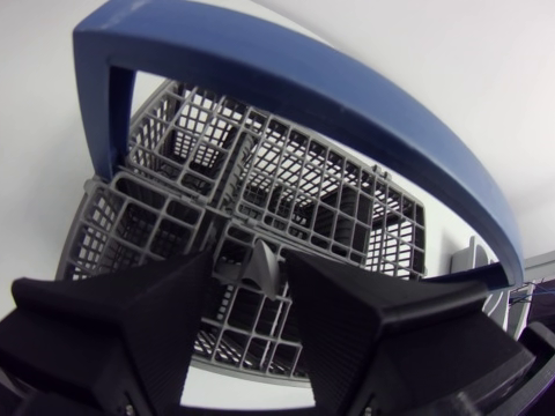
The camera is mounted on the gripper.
Estimate depth: the blue handle @ (353, 104). Use m. Leave out the unit.
Answer: 0.039
Distance, the blue handle @ (353, 104) to pixel (245, 327) in m? Leave out the unit.
Answer: 0.112
dist pixel (364, 186) to pixel (75, 168) in m? Leave out the unit.
Answer: 0.255
Which sits further from the lens, pixel (123, 140) or pixel (436, 104)?
Answer: pixel (436, 104)
